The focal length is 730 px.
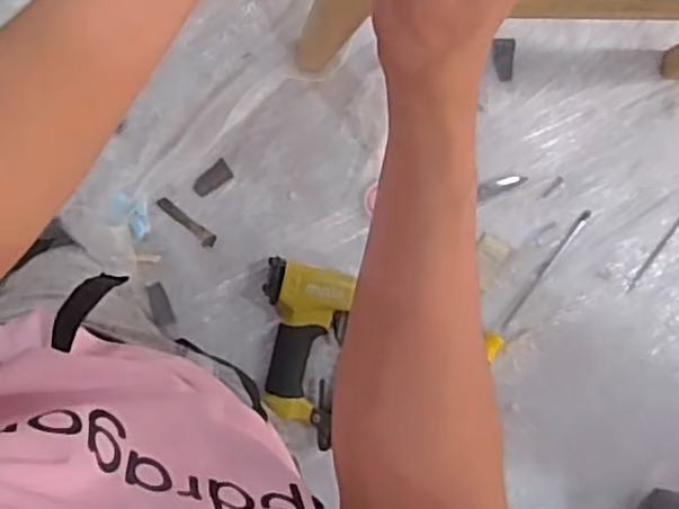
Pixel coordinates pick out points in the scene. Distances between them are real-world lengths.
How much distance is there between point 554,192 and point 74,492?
69.1 cm

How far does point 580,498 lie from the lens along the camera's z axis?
876 mm

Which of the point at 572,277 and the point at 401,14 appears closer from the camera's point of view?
the point at 401,14

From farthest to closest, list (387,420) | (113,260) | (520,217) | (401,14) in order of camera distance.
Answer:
1. (520,217)
2. (113,260)
3. (387,420)
4. (401,14)

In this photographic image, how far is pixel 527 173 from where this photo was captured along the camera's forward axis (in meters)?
0.849

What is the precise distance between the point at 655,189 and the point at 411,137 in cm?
63.5

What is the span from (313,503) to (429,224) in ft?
0.503

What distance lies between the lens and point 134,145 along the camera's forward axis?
77.2 cm

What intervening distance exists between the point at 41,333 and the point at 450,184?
1.040 feet

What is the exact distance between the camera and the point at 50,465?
11.15 inches

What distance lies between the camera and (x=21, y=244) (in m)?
0.324

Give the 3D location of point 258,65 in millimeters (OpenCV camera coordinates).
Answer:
(-87, -203, 787)

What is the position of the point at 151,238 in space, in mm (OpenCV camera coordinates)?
(-204, -18, 788)

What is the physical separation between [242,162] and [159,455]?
0.489 m

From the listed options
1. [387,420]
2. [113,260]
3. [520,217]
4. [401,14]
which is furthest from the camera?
[520,217]

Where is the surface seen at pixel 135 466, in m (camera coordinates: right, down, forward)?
(-0.095, 0.099, 0.338)

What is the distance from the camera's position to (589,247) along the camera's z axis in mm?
860

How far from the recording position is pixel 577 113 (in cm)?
85.1

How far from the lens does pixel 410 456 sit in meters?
0.353

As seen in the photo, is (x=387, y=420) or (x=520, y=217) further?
(x=520, y=217)

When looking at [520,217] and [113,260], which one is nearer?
[113,260]

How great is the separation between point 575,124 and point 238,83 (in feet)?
1.267

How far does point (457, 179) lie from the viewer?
332 millimetres
